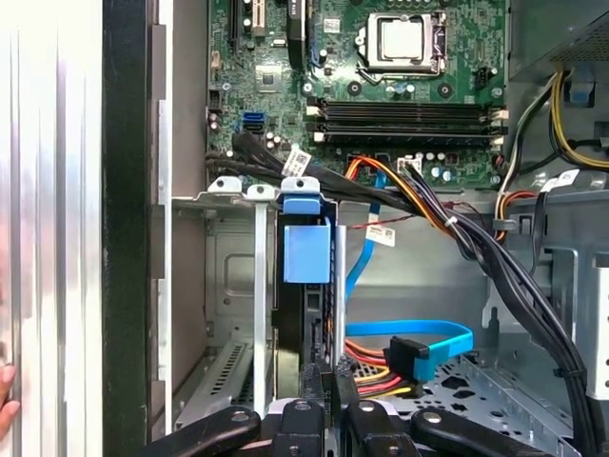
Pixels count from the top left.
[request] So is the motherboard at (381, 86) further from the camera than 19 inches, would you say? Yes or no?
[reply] no
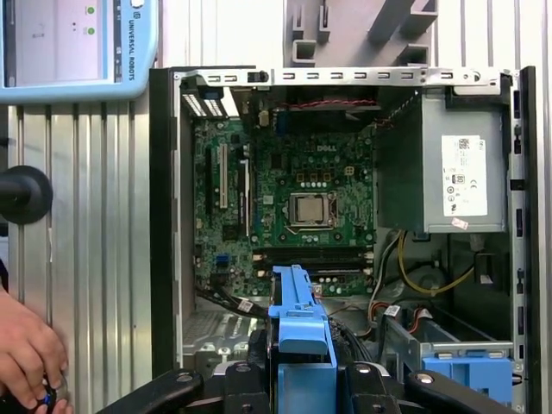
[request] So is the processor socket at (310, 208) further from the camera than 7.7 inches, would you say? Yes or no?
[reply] yes
